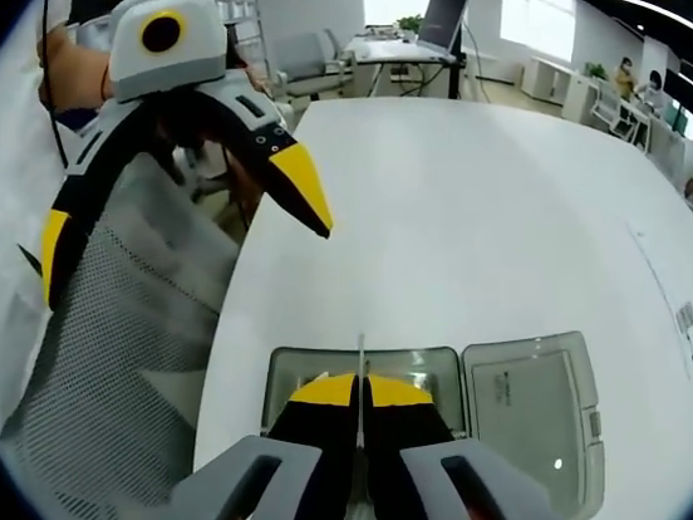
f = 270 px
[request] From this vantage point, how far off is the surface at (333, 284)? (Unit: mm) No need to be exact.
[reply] 244 mm.
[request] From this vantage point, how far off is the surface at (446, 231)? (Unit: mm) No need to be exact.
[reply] 271 mm.
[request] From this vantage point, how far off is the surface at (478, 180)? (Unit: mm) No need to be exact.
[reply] 326 mm.
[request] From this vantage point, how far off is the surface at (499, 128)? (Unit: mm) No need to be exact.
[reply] 440 mm.
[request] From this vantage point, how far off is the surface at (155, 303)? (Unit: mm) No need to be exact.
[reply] 197 mm.
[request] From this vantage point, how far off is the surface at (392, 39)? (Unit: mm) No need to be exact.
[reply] 2091 mm.
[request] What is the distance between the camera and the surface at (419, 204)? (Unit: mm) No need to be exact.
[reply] 302 mm.
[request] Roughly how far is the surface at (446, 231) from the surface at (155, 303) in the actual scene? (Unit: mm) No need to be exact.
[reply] 303 mm.
